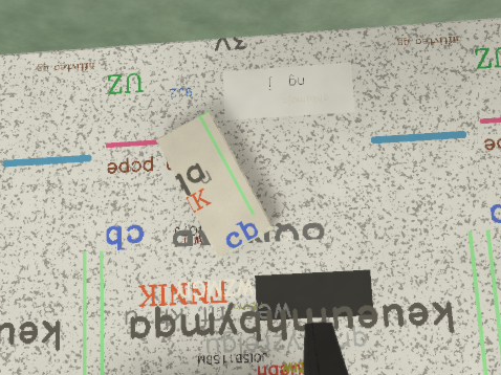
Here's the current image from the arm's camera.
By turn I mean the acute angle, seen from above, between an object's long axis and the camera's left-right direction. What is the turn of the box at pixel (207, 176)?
62 degrees
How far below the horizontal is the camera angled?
80 degrees
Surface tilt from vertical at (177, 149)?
90 degrees
